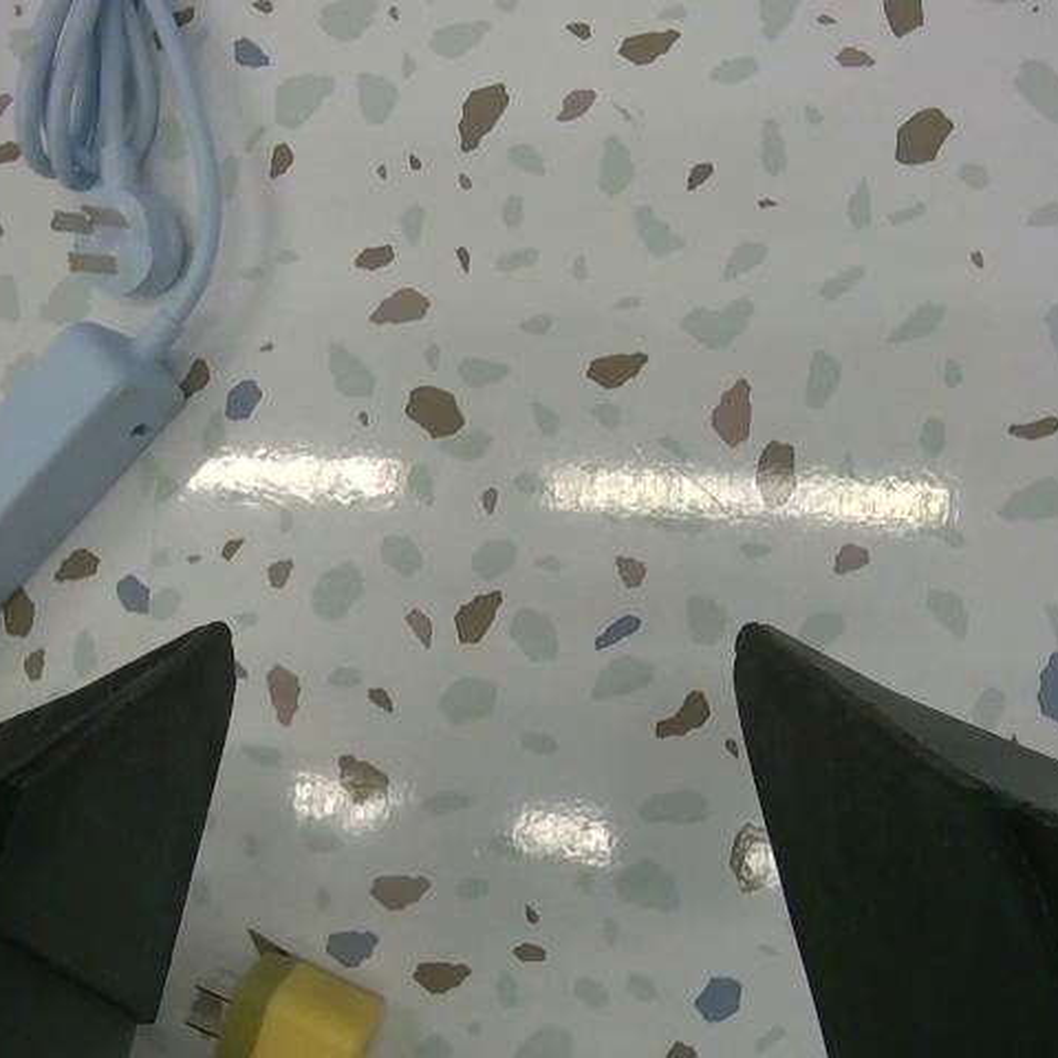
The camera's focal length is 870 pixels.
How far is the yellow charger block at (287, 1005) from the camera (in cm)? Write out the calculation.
Real size ≈ 4.8 cm
Edges: (230, 1005), (382, 1005)
Apparent size = 382 − 230 = 152 px
Depth = focal length × real size / apparent size = 870 × 4.8 / 152 = 27.5 cm
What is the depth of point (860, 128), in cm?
26.8
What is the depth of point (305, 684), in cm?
30.0
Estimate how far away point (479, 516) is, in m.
0.289
